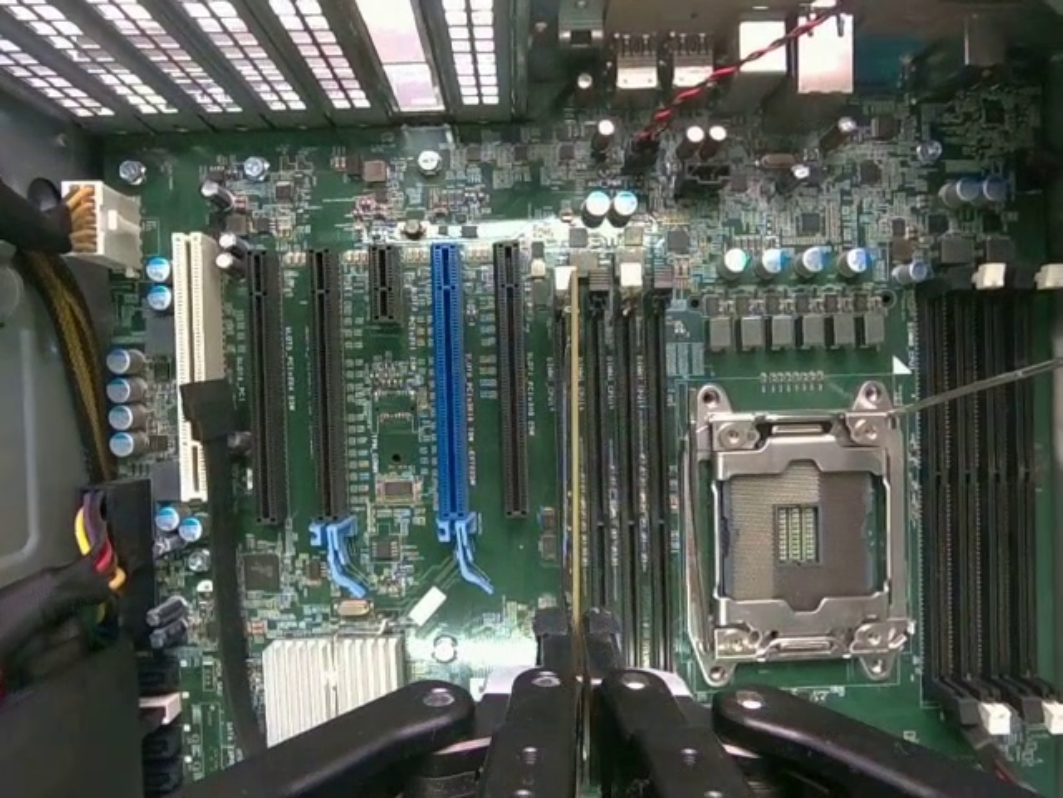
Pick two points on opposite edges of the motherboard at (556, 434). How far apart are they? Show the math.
Real span ≈ 29.8 cm
Endpoints: (114, 452), (985, 418)
Apparent span = √((985 - 114)² + (452 - 418)²) = 872 px
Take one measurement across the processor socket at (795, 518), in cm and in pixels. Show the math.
Real span ≈ 8.5 cm
Endpoints: (791, 413), (801, 658)
Apparent span = √((801 - 791)² + (658 - 413)²) = 245 px
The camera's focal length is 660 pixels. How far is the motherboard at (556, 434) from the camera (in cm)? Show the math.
Depth = focal length × real span / apparent span = 660 × 29.8 / 872 = 22.6 cm
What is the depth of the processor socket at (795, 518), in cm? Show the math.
Depth = focal length × real span / apparent span = 660 × 8.5 / 245 = 22.9 cm
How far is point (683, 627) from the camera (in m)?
0.23
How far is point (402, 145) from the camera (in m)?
0.22
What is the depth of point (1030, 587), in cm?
22.5
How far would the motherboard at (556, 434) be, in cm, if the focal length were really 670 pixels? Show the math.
Depth = focal length × real span / apparent span = 670 × 29.8 / 872 = 22.9 cm
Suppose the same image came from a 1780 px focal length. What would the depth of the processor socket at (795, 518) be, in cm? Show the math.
Depth = focal length × real span / apparent span = 1780 × 8.5 / 245 = 61.8 cm
